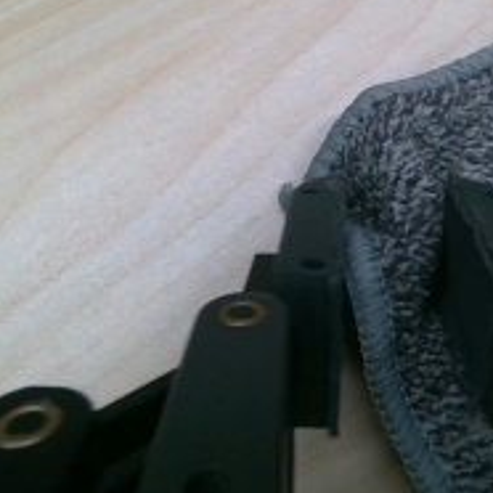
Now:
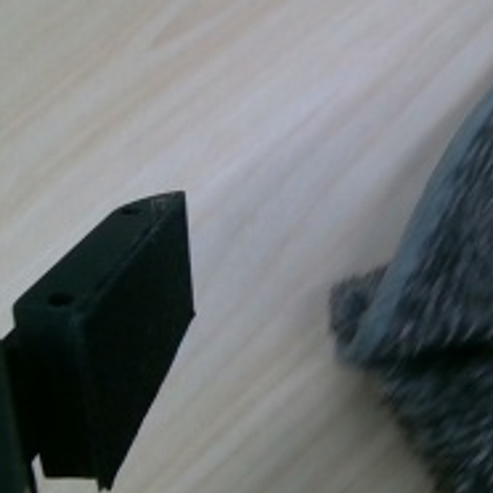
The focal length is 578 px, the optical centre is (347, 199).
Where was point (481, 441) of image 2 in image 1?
moved
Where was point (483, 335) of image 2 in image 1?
moved
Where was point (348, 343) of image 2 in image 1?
moved
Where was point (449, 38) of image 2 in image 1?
out of view
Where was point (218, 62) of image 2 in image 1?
out of view
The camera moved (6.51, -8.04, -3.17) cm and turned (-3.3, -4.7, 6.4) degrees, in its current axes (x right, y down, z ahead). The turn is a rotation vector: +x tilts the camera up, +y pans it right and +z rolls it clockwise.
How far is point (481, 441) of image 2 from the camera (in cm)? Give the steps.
Match in image 1: it moved, so can't triangulate
Estimated depth ≈ 14.1 cm
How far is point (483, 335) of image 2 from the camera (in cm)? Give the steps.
Match in image 1: it moved, so can't triangulate
Estimated depth ≈ 14.6 cm
